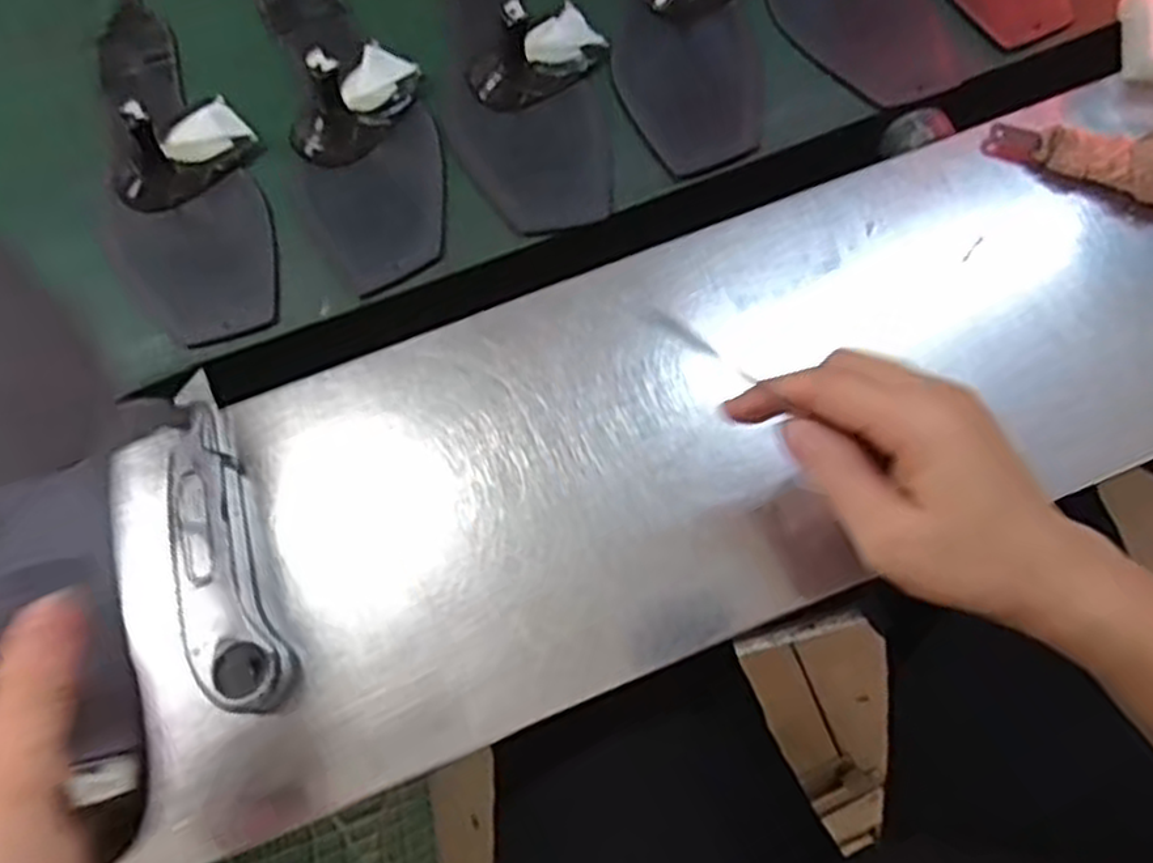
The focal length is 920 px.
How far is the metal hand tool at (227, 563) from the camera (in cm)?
42.4
